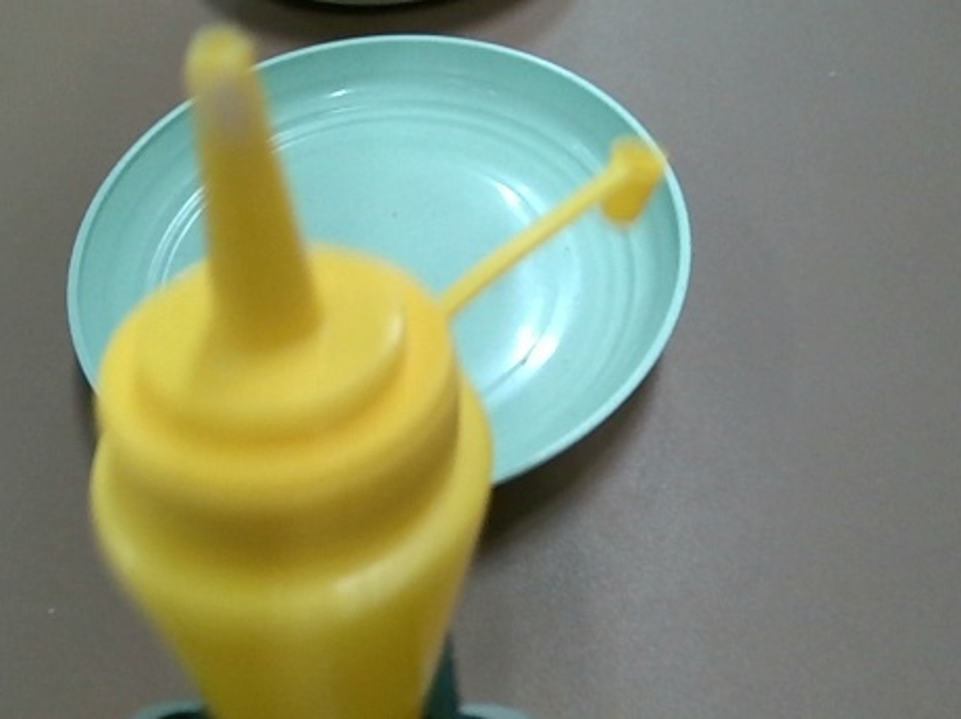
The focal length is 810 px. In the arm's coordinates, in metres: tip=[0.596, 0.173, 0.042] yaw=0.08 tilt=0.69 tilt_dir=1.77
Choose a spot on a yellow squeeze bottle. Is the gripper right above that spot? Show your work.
Yellow squeeze bottle: pixel (294, 464)
Going straight down, the gripper lands at: (349, 672)
Offset right in the picture ≈ 0.008 m, ignoring height (the point only appears left of the landing spot because of the viewpoint)
Offset up in the picture ≈ 0.001 m
Picture right, in the arm's axes = (cos(yaw), sin(yaw)) = (cos(0.08), sin(0.08)) = (0.997, 0.080)
Picture up, in the arm's axes = (-sin(yaw), cos(yaw)) = (-0.080, 0.997)
Move = offset right * picture right + offset up * picture up = 0.008 * (0.997, 0.080) + 0.001 * (-0.080, 0.997) = (0.008, 0.002) m
Goal = tip + move = (0.596, 0.173) + (0.008, 0.002) = (0.604, 0.175) m
Distance to move = sqrt(0.008^2 + 0.002^2) = 0.008 m
Lined up (within 0.02 m)? 0.008 < 0.02, so yes
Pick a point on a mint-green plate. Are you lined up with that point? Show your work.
Mint-green plate: pixel (427, 146)
Going straight down, the gripper lands at: (349, 672)
Offset right in the picture ≈ 0.019 m
Offset up in the picture ≈ 0.200 m
Picture right, in the arm's axes = (cos(yaw), sin(yaw)) = (cos(0.08), sin(0.08)) = (0.997, 0.080)
Picture up, in the arm's axes = (-sin(yaw), cos(yaw)) = (-0.080, 0.997)
Move = offset right * picture right + offset up * picture up = 0.019 * (0.997, 0.080) + 0.200 * (-0.080, 0.997) = (0.003, 0.201) m
Goal = tip + move = (0.596, 0.173) + (0.003, 0.201) = (0.599, 0.374) m
Distance to move = sqrt(0.003^2 + 0.201^2) = 0.201 m
Lined up (within 0.02 m)? 0.201 >= 0.02, so no
